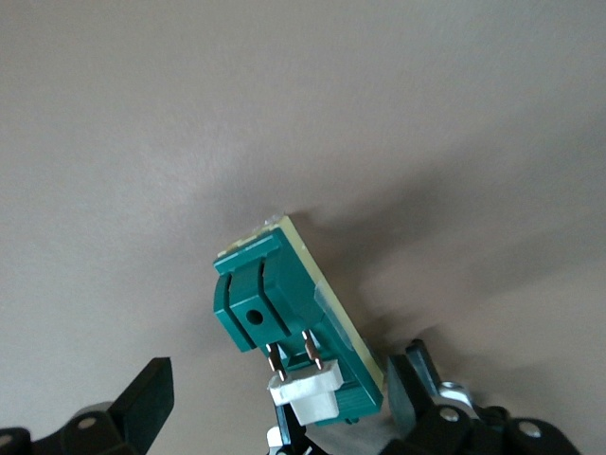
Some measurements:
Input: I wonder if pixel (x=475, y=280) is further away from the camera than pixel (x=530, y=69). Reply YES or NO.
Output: YES
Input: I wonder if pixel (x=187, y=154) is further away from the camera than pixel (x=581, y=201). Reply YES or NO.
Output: YES
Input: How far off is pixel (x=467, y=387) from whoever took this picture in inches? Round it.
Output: Looks like 9 inches.
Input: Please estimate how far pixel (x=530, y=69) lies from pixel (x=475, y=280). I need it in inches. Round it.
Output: They're about 4 inches apart.
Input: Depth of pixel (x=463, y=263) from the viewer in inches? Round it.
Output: It's roughly 7 inches from the lens.
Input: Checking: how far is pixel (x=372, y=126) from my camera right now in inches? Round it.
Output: Depth: 7 inches.
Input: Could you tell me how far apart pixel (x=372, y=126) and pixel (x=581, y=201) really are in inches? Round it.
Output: I get 4 inches.
